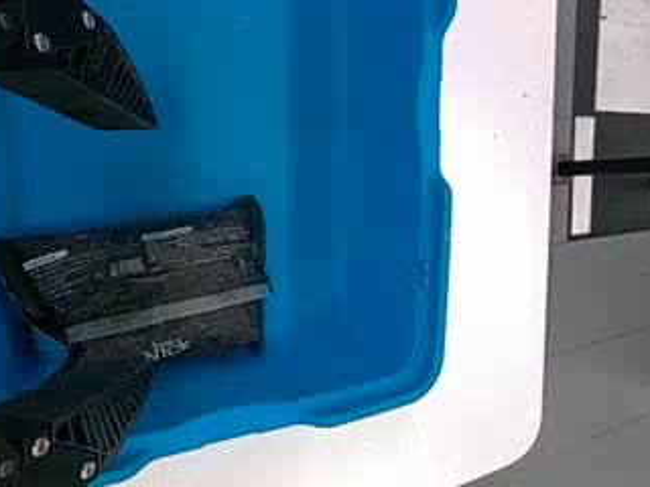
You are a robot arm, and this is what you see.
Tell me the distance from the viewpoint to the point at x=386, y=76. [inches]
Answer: 9.7in.
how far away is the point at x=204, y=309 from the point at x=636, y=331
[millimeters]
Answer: 2059mm.
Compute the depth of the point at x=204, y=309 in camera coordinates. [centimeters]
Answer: 21.4cm.
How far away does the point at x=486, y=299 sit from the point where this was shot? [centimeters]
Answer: 36.1cm.
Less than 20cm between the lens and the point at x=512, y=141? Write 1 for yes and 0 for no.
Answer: 0
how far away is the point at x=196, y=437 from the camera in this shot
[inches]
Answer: 7.7in.
